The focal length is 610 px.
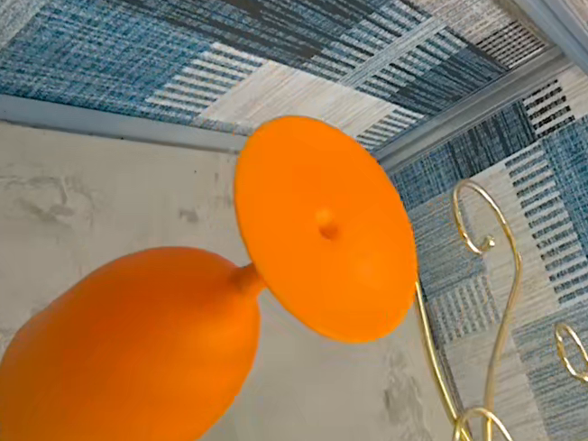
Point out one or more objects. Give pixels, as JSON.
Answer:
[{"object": "glass", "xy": [125, 367]}]

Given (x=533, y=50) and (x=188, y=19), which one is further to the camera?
(x=533, y=50)

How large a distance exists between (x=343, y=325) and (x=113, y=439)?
4.63 inches

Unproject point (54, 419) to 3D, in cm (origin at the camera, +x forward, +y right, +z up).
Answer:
(27.1, -8.3, -6.7)

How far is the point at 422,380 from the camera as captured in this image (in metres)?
0.815

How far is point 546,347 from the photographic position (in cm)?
80.3

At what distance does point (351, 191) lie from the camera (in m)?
0.218

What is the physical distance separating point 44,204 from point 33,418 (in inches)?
11.34

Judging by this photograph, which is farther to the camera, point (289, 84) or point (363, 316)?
point (289, 84)

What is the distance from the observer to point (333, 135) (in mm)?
223

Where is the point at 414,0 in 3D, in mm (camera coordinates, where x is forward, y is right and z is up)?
(597, 123, 213)

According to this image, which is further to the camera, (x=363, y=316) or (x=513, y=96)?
(x=513, y=96)

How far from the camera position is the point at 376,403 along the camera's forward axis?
730mm

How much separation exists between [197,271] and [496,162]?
2.273 ft

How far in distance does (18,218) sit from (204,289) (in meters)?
0.322

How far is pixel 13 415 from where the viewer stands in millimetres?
287

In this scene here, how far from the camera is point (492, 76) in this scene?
809 mm

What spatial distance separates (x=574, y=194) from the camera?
0.772 m
